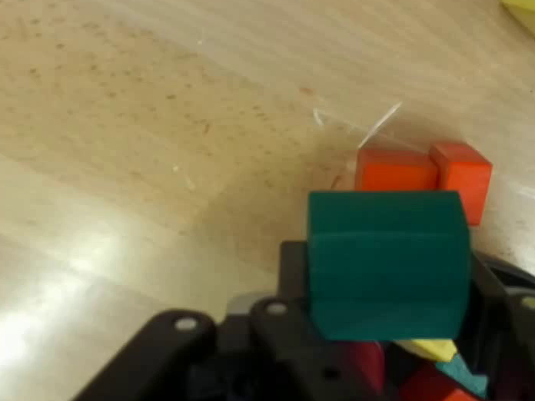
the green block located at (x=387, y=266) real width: 4.3cm.
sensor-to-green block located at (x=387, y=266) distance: 14.7cm.
